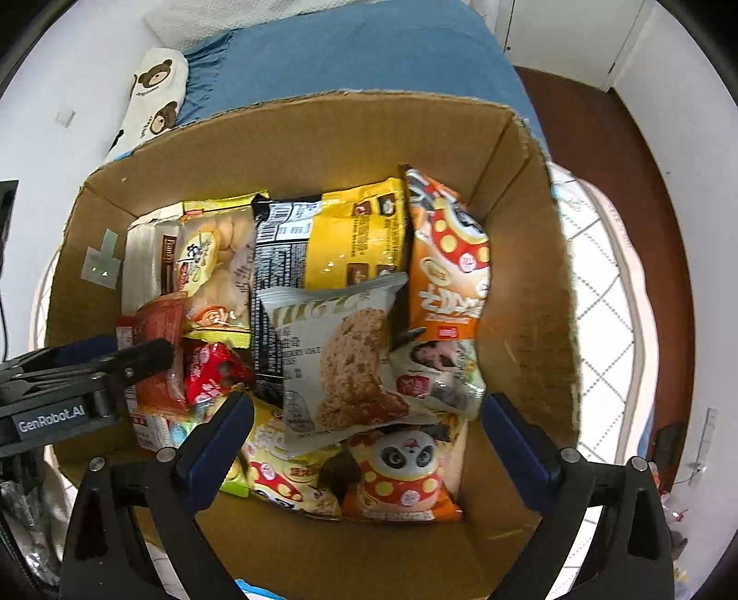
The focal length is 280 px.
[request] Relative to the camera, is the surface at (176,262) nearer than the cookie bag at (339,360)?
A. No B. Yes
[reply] A. No
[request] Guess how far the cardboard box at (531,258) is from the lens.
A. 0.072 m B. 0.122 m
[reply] B. 0.122 m
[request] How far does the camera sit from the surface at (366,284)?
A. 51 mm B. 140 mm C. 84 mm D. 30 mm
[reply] B. 140 mm
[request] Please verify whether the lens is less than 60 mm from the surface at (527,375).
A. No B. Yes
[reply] A. No
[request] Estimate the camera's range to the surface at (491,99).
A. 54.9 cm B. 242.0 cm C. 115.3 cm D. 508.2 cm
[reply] A. 54.9 cm
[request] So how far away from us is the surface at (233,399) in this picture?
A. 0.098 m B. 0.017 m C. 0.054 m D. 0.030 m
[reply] A. 0.098 m
